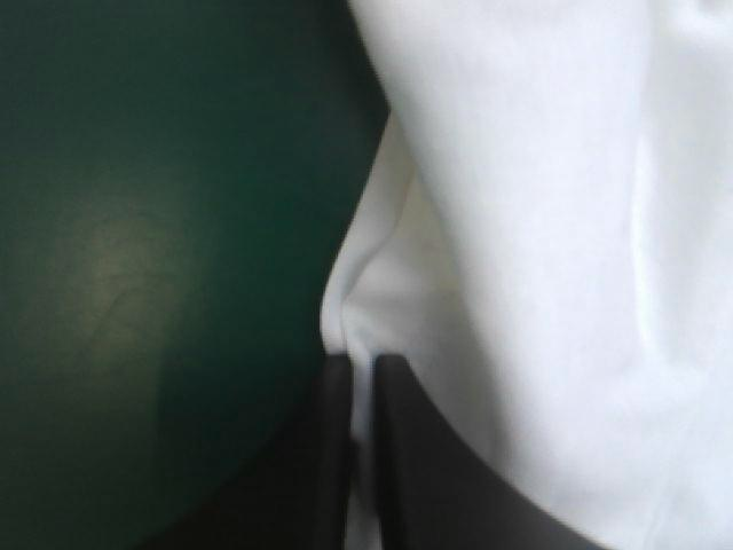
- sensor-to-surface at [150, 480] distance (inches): 4.8
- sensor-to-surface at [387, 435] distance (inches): 3.6
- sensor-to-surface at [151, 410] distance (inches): 4.7
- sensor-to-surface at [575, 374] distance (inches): 4.5
